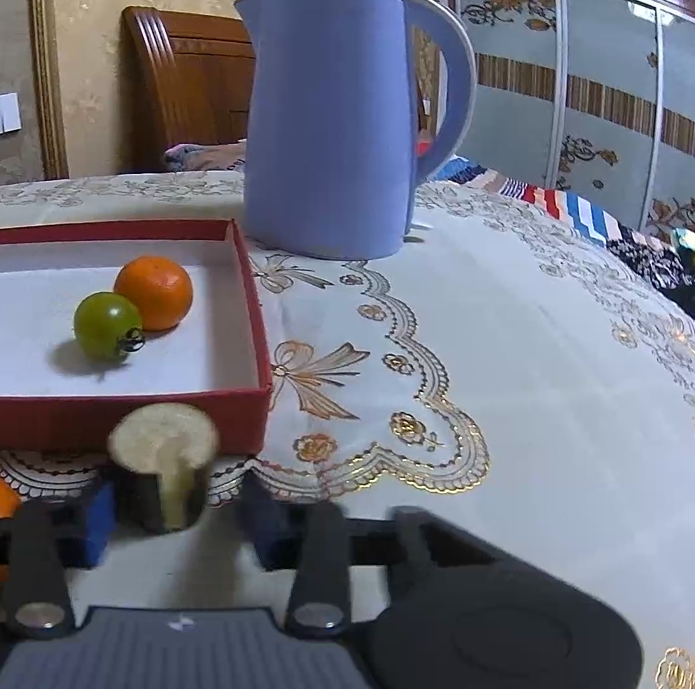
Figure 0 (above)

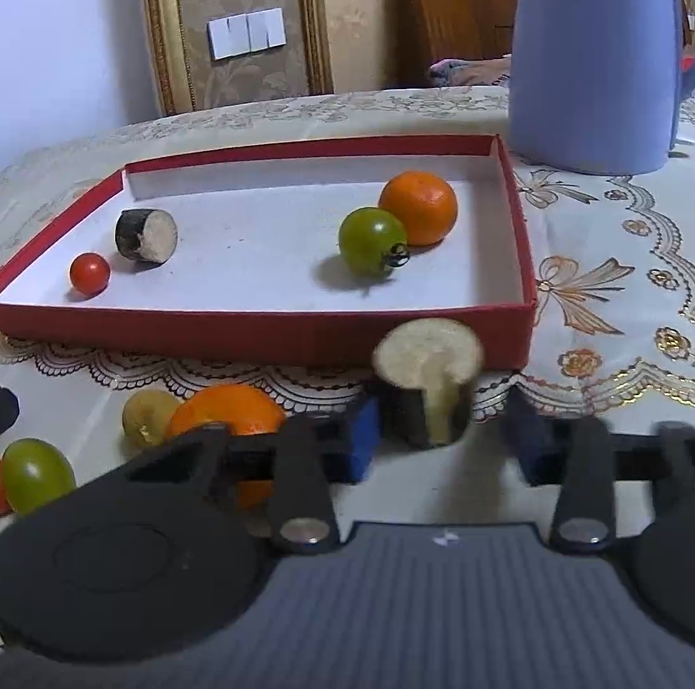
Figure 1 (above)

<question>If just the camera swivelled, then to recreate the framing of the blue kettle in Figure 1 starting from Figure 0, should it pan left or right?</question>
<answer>Left</answer>
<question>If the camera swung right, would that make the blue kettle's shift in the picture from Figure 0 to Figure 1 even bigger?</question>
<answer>No</answer>
